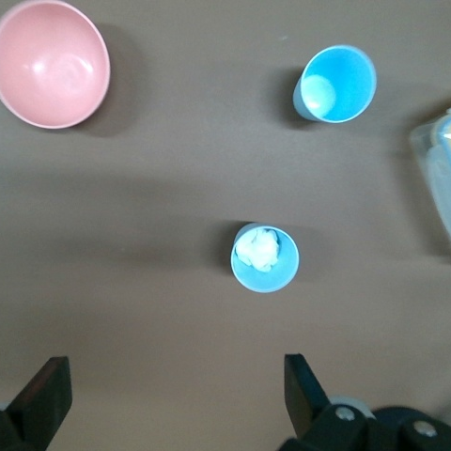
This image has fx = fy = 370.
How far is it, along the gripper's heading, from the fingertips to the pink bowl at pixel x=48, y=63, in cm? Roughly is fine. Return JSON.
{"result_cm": 30}
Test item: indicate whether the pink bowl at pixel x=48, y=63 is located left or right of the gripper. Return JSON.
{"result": "left"}
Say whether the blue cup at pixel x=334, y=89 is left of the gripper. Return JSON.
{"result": false}
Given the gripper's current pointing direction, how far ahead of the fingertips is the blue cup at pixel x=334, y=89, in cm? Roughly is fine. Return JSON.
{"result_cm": 30}
